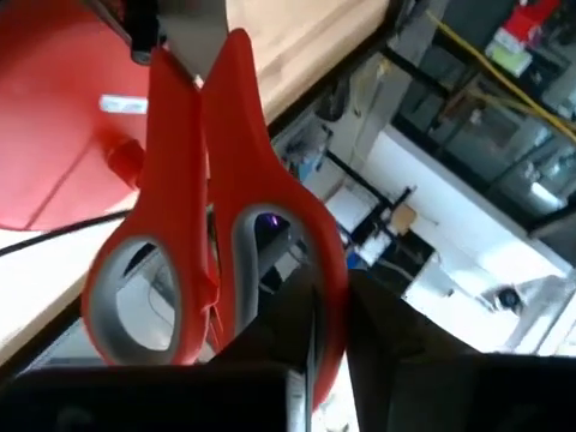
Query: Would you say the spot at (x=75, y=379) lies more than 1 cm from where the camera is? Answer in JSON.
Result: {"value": true}
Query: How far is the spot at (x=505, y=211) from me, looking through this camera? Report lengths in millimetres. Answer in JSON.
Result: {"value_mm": 4389}
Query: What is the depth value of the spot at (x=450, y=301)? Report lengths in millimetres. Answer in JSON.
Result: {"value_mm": 4522}
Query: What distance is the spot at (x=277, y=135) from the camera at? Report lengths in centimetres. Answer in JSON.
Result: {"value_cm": 45.5}
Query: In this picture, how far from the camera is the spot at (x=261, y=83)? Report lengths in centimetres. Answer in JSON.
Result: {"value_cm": 36.5}
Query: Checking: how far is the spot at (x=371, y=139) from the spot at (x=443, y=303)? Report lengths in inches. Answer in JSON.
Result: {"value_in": 83.6}
